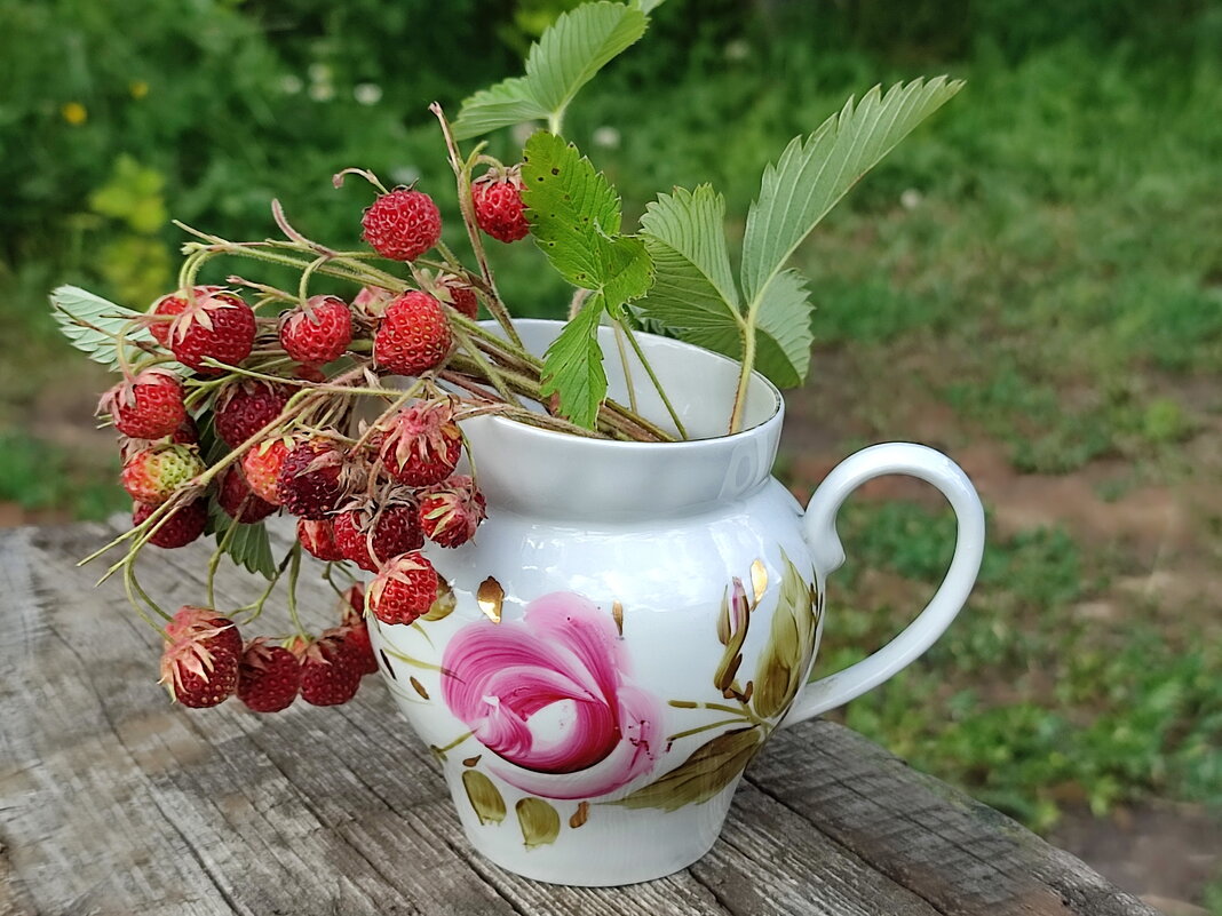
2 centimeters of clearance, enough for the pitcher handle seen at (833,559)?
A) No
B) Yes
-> A)
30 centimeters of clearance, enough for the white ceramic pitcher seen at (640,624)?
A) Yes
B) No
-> A)
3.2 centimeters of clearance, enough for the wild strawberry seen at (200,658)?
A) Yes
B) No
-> A)
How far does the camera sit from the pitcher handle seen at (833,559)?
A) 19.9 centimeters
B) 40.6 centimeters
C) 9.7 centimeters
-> B)
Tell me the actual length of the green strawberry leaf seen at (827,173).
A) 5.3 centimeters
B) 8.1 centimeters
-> A)
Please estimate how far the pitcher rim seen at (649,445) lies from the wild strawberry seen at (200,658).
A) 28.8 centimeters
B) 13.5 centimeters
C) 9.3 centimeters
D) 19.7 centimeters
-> C)
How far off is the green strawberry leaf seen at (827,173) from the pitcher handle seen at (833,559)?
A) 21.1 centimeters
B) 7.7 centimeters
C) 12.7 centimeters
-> B)
